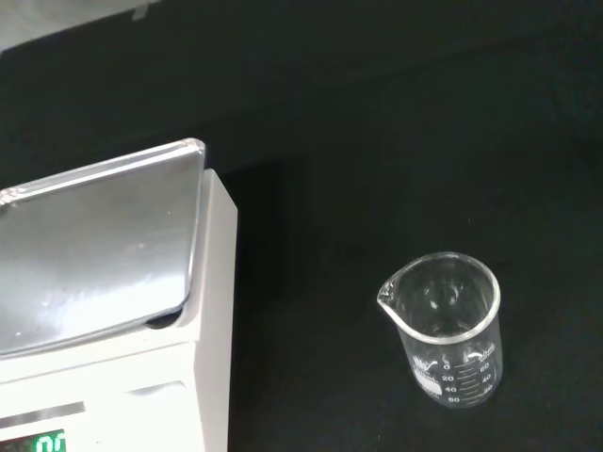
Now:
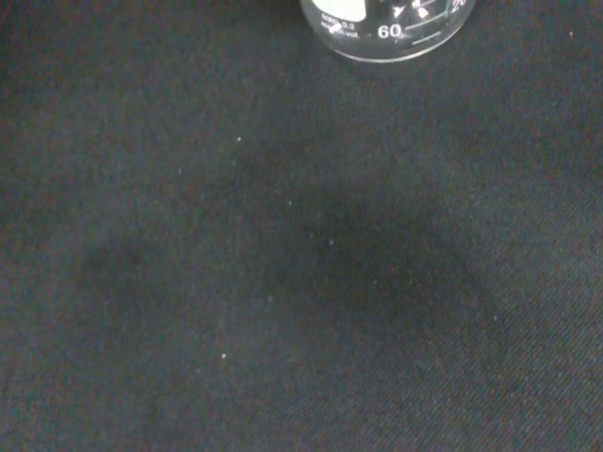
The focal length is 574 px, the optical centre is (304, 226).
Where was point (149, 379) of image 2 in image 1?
out of view
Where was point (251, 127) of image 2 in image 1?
[386, 433]
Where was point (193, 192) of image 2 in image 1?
out of view
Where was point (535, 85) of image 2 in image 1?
[528, 432]
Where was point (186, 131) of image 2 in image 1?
[354, 430]
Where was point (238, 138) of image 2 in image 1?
[380, 438]
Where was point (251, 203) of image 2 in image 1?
out of view
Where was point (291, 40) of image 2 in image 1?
[408, 385]
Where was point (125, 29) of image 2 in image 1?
[326, 365]
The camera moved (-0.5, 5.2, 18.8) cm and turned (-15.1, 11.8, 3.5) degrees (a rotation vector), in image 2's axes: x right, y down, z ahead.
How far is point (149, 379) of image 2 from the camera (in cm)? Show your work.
In image 1: out of view, so can't triangulate
Depth ≈ 13.1 cm
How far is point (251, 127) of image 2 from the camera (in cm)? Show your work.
In image 1: (386, 433)
Lens distortion: small
Corrected for the turn = (386, 433) rotated by (15.1, -11.8, -3.5) degrees = (273, 271)
Disparity in y = 271 - 127 = 144 px
Pixels from centre = 271 - 226 = 45 px
Depth = (focal length * move down - pixels from centre * move ahead) / disparity = (574 * 5.2 - 45 * 18.8) / 144 = (2984.8 - 846) / 144 = 2138.8 / 144 = 14.9 cm
